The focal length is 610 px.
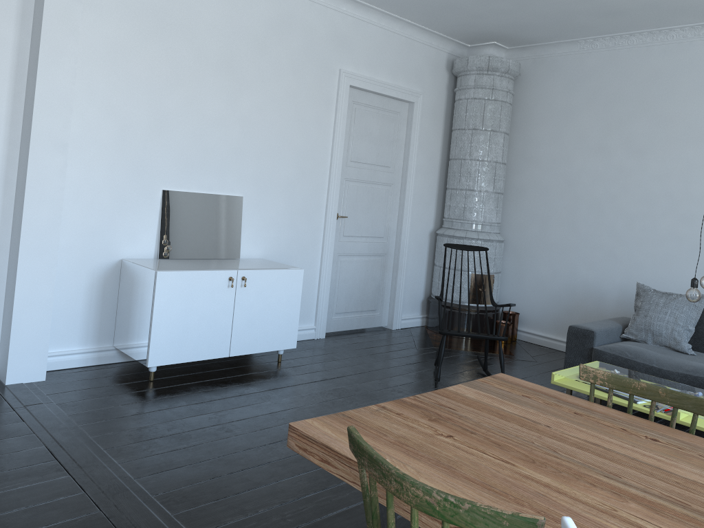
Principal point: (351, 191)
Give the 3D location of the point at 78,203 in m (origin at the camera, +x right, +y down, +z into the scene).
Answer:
(-1.82, 0.08, 4.03)

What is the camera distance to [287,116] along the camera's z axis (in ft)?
16.9

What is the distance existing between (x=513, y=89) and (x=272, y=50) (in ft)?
9.58

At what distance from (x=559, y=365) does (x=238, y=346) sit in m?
2.92

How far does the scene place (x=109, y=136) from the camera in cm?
414

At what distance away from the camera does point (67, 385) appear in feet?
12.2

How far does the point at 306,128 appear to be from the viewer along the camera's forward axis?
17.5 feet

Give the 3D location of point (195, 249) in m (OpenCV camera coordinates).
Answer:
(-1.19, 0.44, 4.60)

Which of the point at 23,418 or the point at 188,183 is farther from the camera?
the point at 188,183

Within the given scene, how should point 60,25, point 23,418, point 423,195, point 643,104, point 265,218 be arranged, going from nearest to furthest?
point 23,418 < point 60,25 < point 265,218 < point 643,104 < point 423,195

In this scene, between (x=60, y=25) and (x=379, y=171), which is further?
(x=379, y=171)

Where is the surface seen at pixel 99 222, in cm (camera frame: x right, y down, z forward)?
(-172, 21, 413)

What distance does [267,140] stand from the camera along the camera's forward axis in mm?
5043

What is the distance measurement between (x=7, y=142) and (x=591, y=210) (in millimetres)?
4981

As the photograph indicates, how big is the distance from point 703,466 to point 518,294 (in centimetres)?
491

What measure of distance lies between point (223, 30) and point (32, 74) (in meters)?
1.48

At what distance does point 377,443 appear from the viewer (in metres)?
1.52

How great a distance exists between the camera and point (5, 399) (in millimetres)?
3411

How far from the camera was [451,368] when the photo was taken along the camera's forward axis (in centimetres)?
498

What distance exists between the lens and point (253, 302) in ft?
14.3

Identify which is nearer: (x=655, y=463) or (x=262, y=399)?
(x=655, y=463)

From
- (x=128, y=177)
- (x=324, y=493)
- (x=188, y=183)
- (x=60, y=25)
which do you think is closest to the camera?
(x=324, y=493)

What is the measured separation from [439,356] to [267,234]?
172cm
